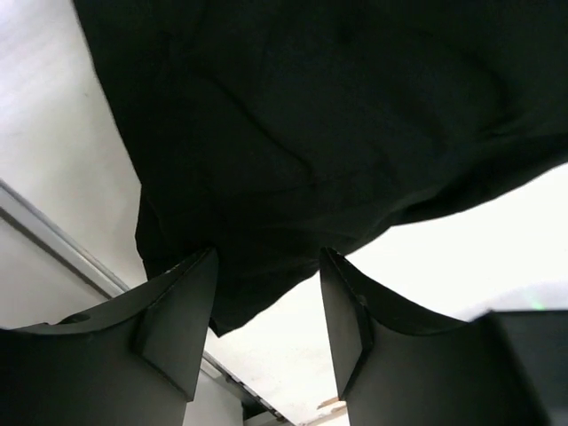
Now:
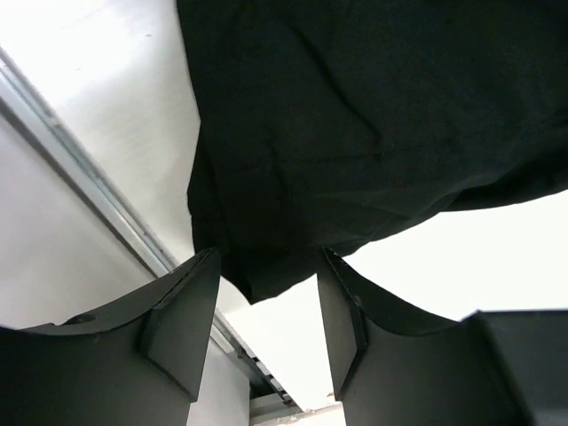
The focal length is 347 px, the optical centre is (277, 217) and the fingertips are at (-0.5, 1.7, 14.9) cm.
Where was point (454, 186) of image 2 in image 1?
[395, 205]
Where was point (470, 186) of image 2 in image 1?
[411, 203]
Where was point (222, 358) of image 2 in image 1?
[210, 384]
